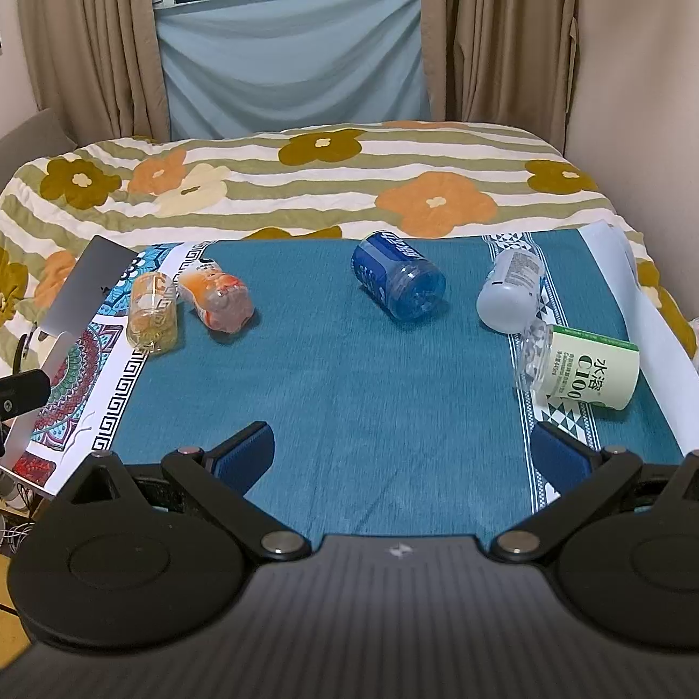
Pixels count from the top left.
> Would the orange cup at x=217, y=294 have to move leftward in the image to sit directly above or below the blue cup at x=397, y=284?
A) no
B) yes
A)
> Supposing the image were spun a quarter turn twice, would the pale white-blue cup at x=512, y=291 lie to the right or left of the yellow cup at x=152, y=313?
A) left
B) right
A)
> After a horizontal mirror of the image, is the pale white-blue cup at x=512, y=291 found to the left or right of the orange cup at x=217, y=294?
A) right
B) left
B)
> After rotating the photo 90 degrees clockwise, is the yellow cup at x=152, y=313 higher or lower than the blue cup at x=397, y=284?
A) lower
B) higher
B)
